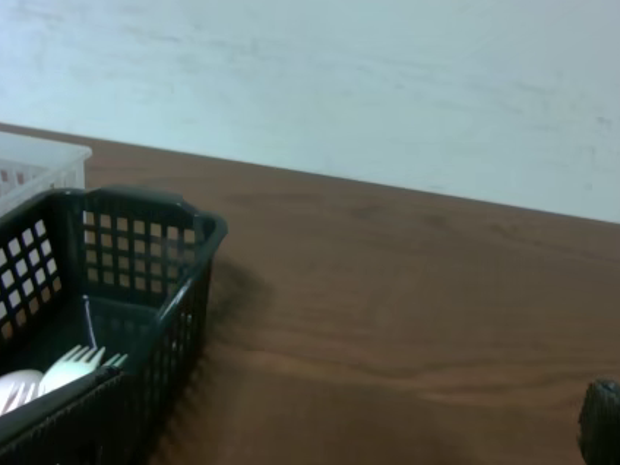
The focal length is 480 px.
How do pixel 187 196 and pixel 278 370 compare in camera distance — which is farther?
pixel 187 196

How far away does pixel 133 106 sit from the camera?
0.59 meters

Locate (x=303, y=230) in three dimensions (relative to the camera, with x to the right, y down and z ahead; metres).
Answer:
(-0.005, -0.002, 0.498)

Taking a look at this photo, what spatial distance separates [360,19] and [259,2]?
10.9 cm

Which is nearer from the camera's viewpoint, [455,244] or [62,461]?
[62,461]

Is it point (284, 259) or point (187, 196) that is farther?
point (187, 196)

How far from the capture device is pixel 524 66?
1.684ft

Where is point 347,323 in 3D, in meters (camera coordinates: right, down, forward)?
(0.031, 0.073, 0.378)

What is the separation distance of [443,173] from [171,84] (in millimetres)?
345

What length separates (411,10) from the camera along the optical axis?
0.50 metres

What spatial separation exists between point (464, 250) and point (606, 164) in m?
0.24

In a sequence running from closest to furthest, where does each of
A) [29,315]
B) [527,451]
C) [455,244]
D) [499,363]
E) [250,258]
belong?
[527,451] < [29,315] < [499,363] < [250,258] < [455,244]

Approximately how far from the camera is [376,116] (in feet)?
1.84

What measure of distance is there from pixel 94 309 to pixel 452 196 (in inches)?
17.22

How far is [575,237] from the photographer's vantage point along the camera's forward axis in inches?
21.64

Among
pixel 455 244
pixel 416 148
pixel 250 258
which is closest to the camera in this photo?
pixel 250 258

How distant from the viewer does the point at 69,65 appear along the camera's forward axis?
0.58 metres

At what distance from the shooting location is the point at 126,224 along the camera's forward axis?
13.68 inches

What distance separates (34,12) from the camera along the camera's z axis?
55.4cm

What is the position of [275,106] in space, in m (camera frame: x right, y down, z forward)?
(-0.039, -0.149, 0.568)

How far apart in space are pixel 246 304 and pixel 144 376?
0.16 metres

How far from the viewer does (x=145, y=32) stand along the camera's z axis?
1.788 ft

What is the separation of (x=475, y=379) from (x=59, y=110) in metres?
0.57
